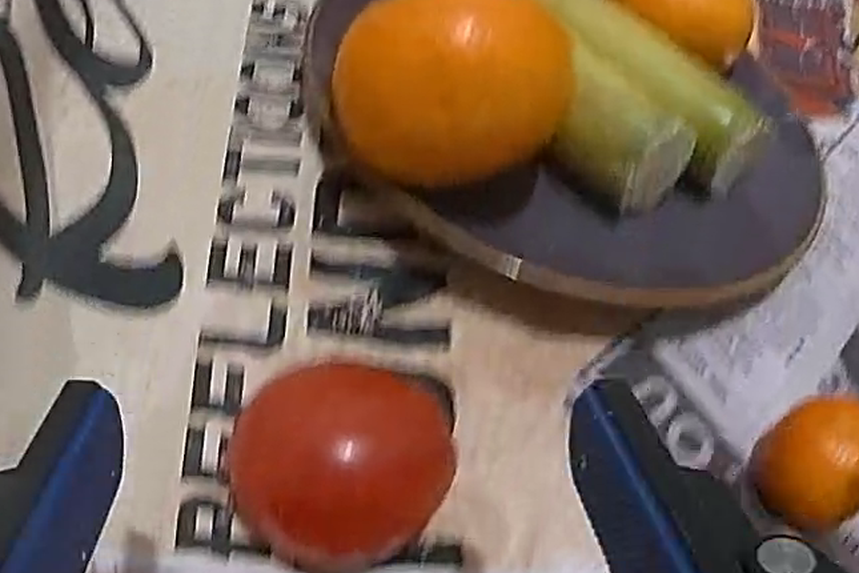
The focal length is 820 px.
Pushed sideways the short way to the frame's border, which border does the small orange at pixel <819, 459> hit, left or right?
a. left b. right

b

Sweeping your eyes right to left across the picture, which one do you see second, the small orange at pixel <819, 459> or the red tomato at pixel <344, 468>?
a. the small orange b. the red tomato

b

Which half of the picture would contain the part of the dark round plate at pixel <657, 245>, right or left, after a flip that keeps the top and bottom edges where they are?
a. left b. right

a

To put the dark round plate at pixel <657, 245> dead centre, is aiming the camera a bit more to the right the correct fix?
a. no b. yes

b

